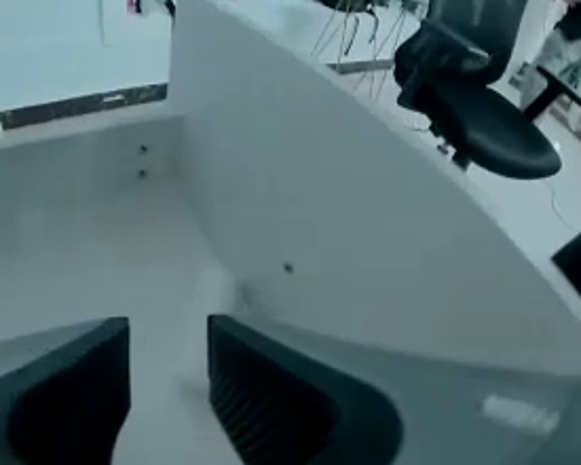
In this photo, of the spot at pixel column 176, row 136 and the spot at pixel column 151, row 56, the more distant one is the spot at pixel column 151, row 56.
When the spot at pixel column 102, row 75 and the spot at pixel column 385, row 17 are compared by camera distance, the farther is the spot at pixel column 385, row 17.
The camera is separated from the spot at pixel column 343, row 146 by 0.155 m.
Of the spot at pixel column 142, row 66 and the spot at pixel column 191, row 214, the one sitting further away is the spot at pixel column 142, row 66.
